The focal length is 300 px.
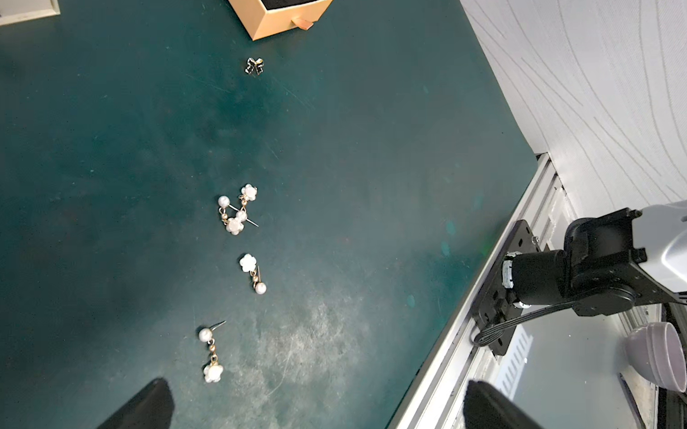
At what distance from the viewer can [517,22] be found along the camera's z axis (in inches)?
21.25

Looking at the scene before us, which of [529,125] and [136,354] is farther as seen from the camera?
[529,125]

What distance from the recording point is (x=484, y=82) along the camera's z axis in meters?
0.524

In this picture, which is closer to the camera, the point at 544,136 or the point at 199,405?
the point at 199,405

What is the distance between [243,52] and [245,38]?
1.4 cm

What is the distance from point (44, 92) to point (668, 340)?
98.9cm

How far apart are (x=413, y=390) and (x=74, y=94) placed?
34.3 centimetres

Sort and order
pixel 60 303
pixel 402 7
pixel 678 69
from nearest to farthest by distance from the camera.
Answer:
pixel 60 303 → pixel 402 7 → pixel 678 69

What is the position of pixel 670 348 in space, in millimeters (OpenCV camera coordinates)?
(645, 251, 638)

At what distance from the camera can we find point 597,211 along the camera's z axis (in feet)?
2.050

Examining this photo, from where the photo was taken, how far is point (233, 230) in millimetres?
214

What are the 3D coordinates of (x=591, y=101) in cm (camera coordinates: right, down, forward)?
(40.7, -17.3, 54.3)

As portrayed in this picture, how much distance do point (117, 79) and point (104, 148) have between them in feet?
0.149

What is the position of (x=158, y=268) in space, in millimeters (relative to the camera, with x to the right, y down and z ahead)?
(-116, 32, 181)

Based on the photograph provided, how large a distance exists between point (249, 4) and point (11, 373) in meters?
0.266

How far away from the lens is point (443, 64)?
0.451 metres

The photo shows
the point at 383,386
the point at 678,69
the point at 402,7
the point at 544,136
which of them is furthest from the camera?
the point at 544,136

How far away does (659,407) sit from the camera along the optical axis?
0.756 m

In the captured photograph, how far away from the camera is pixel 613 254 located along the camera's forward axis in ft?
1.022

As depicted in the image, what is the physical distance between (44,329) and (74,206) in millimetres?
63

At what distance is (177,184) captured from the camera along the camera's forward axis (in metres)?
0.198

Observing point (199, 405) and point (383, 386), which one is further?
point (383, 386)

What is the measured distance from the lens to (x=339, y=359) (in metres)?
0.248
